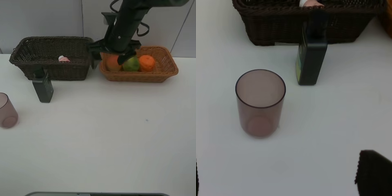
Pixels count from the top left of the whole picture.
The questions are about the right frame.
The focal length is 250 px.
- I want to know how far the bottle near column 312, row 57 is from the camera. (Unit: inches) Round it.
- 16 inches
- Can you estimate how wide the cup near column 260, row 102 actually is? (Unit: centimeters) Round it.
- 7 centimeters
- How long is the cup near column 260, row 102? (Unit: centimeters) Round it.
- 11 centimeters
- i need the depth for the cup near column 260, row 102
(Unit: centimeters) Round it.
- 41 centimeters
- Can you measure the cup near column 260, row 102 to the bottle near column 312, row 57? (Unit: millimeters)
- 113 millimeters
